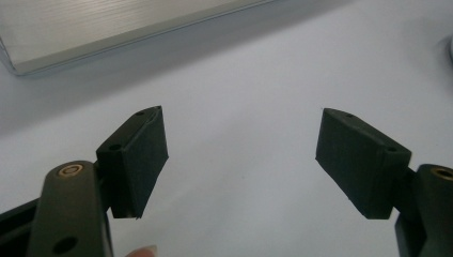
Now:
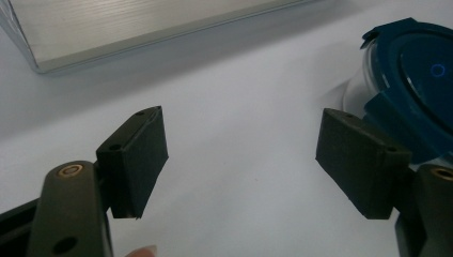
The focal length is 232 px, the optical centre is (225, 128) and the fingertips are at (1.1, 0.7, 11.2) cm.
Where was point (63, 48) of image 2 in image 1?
[41, 49]
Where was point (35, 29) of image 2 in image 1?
[11, 30]
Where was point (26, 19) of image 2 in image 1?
[2, 20]
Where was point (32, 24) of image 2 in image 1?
[8, 24]
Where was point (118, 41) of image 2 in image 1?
[99, 40]
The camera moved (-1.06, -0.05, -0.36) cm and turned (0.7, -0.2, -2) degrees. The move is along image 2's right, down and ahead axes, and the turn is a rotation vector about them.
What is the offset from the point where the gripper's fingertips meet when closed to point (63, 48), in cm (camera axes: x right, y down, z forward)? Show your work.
In image 1: (41, 49)
Lens distortion: small
Corrected for the turn = (41, 49) rotated by (-0.7, 0.2, 2) degrees = (46, 46)
Disparity in x = 46 − 63 = -17 px
Pixels from centre = 46 − 225 = -179 px
Depth = (focal length × move right − pixels from centre × move ahead) / disparity = (232 × (-1.06) − (-179) × (-0.36)) / (-17) = (-245.92 − 64.44) / (-17) = -310.36 / (-17) = 18.3 cm
Right of the camera = (x − centre x) × depth / focal length = (63 − 225) × 18.3 / 232 = -12.8 cm
Down from the camera = (y − centre y) × depth / focal length = (48 − 128) × 18.3 / 232 = -6.3 cm
From the fingertips = (right, down, depth) − fingertips = (-12.8, -6.3, 18.3) − (1.1, 0.7, 11.2) = (-13.9, -7.0, 7.1) cm
Between the fingers? no
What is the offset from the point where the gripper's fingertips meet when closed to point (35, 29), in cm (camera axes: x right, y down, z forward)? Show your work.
In image 1: (11, 30)
Lens distortion: small
Corrected for the turn = (11, 30) rotated by (-0.7, 0.2, 2) degrees = (17, 26)
Disparity in x = 17 − 35 = -18 px
Pixels from centre = 17 − 225 = -208 px
Depth = (focal length × move right − pixels from centre × move ahead) / disparity = (232 × (-1.06) − (-208) × (-0.36)) / (-18) = (-245.92 − 74.88) / (-18) = -320.8 / (-18) = 17.8 cm
Right of the camera = (x − centre x) × depth / focal length = (35 − 225) × 17.8 / 232 = -14.6 cm
Down from the camera = (y − centre y) × depth / focal length = (29 − 128) × 17.8 / 232 = -7.6 cm
From the fingertips = (right, down, depth) − fingertips = (-14.6, -7.6, 17.8) − (1.1, 0.7, 11.2) = (-15.7, -8.3, 6.6) cm
Between the fingers? no
